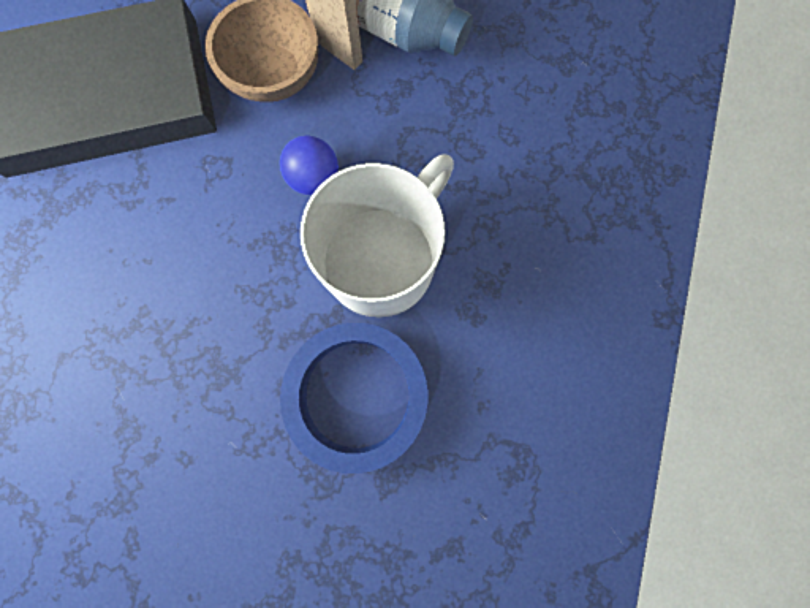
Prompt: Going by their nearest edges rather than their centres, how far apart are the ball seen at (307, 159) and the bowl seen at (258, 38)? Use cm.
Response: Roughly 4.0 centimetres

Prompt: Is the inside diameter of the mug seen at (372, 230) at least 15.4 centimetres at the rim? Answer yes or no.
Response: No

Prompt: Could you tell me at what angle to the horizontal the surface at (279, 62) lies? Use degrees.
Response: Roughly 0°

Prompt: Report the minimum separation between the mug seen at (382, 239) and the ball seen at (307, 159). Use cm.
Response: Roughly 2.4 centimetres

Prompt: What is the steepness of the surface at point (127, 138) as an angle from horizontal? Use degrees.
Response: Roughly 89°

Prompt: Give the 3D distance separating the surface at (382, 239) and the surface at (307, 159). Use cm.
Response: Roughly 7.9 centimetres

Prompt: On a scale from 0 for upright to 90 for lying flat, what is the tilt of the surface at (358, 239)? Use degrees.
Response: Roughly 90°

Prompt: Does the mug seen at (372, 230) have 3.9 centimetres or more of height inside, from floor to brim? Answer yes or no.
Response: Yes

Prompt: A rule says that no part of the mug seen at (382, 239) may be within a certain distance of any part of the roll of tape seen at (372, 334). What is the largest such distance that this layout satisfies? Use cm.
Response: Roughly 0.8 centimetres

